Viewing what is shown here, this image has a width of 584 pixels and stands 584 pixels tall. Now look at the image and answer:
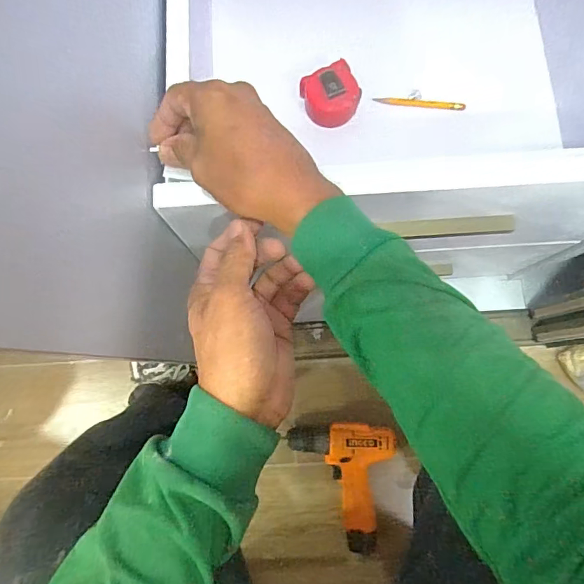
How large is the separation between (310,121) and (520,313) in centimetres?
46.9

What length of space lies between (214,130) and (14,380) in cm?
74.3

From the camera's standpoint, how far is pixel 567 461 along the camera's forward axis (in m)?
0.228

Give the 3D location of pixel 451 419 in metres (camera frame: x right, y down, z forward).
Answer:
(0.093, 0.074, 0.260)

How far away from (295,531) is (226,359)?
0.590 meters

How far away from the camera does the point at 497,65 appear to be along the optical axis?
55.6 centimetres

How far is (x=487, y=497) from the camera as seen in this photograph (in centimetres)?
25.9

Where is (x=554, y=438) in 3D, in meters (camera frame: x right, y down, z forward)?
(0.137, 0.076, 0.232)

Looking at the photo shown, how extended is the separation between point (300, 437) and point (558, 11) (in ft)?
2.275

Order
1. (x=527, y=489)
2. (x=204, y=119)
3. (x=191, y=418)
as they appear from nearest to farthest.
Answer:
(x=527, y=489) < (x=191, y=418) < (x=204, y=119)

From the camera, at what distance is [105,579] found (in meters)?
0.250

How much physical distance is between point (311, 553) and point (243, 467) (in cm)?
57.6

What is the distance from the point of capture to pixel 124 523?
0.862 feet

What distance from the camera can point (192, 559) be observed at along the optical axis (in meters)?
0.255

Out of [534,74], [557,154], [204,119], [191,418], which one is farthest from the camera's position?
[534,74]

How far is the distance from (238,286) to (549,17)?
0.532 m

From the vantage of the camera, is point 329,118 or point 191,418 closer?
point 191,418

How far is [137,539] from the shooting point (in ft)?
0.847

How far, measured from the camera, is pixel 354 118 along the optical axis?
52.6 centimetres

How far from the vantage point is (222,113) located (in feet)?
0.963

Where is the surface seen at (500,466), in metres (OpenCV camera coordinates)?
(0.116, 0.097, 0.247)

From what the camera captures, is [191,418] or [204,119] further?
[204,119]

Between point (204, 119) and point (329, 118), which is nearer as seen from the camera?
point (204, 119)
